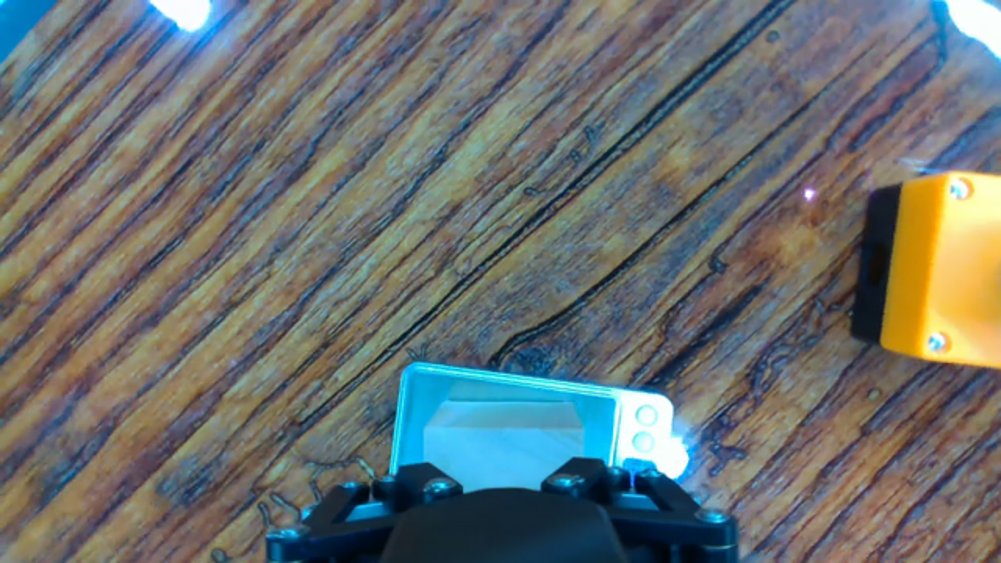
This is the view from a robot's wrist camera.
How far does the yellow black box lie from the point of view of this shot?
26.4 cm.

